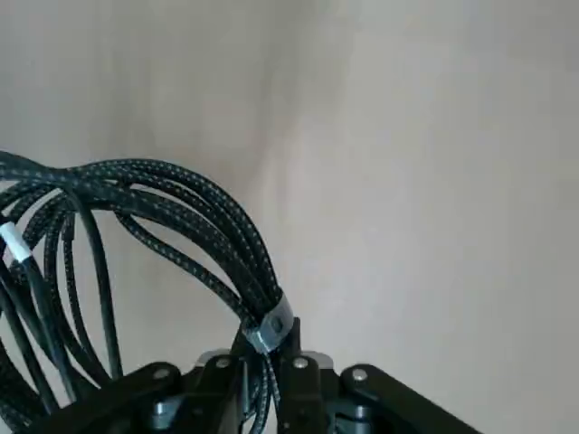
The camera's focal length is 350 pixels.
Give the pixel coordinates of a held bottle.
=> not found
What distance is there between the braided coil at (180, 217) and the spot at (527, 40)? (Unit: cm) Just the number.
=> 31.1
